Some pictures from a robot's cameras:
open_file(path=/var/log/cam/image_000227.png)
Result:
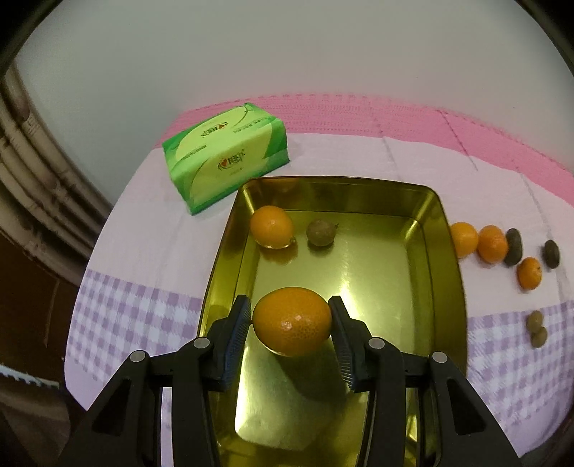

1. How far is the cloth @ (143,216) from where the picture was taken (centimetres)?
Roughly 25.2 centimetres
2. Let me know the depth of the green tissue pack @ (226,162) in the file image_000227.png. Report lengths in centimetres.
Roughly 21.1 centimetres
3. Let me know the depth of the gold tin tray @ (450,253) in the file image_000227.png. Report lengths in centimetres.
Roughly 13.6 centimetres
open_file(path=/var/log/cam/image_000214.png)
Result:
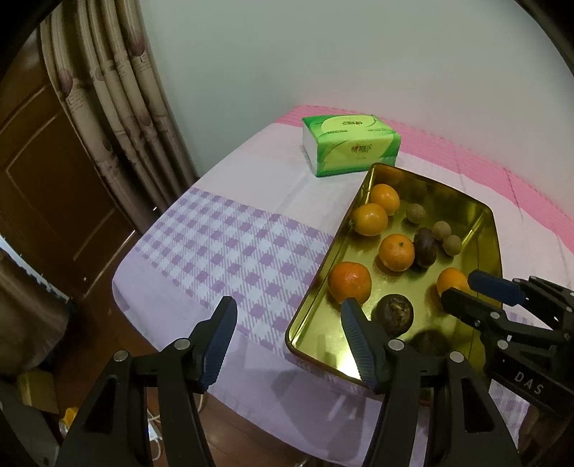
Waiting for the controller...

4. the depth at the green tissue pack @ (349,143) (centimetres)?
Roughly 27.2 centimetres
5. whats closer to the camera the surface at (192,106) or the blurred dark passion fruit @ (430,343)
The blurred dark passion fruit @ (430,343)
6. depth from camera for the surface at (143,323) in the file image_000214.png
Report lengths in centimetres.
Roughly 20.7 centimetres
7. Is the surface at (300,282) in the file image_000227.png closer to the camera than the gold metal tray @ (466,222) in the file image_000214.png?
Yep
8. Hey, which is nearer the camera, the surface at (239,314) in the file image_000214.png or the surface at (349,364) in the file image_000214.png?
The surface at (349,364) in the file image_000214.png
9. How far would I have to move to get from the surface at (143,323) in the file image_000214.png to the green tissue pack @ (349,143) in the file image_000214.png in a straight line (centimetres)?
Roughly 35.0 centimetres
